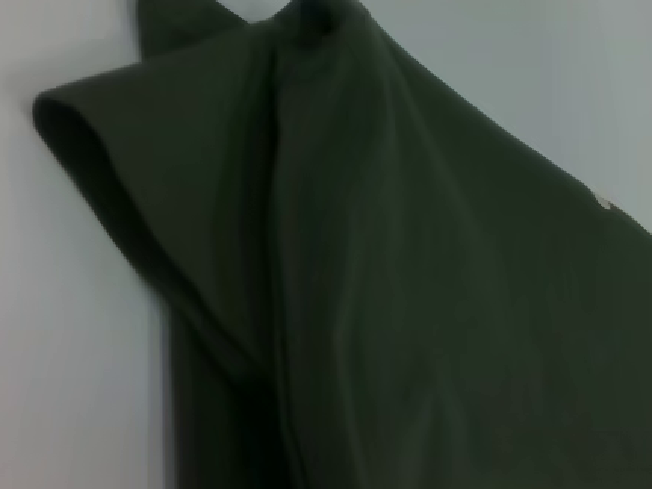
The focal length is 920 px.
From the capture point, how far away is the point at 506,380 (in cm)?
31.6

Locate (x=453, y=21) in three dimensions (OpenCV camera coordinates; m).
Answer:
(0.061, -0.107, 0.444)

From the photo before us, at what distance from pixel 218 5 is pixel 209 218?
0.304 feet

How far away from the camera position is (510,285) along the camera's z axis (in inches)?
13.78

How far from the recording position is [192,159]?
25.2cm

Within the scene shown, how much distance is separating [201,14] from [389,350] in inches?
4.81

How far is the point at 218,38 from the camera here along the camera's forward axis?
0.29 metres

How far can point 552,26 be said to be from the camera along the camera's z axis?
0.55 metres

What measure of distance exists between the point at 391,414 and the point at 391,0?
0.21 m

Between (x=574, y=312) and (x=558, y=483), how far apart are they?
0.09m

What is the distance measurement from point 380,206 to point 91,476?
0.14 m

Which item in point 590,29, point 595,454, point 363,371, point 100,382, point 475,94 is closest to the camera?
point 100,382

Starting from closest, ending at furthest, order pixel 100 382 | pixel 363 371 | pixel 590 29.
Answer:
pixel 100 382 < pixel 363 371 < pixel 590 29

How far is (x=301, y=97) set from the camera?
301 millimetres

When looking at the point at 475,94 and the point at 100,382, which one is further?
the point at 475,94

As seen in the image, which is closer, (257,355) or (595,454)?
(257,355)

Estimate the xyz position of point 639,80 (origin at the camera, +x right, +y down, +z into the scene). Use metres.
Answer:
(0.205, -0.108, 0.615)

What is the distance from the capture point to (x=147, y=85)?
253 mm

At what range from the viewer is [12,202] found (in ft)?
0.68

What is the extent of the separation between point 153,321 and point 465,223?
0.16 metres

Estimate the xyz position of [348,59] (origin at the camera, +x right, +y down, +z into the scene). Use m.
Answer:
(0.008, -0.065, 0.325)

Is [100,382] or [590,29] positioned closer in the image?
[100,382]

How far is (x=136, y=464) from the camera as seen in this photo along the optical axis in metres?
0.20
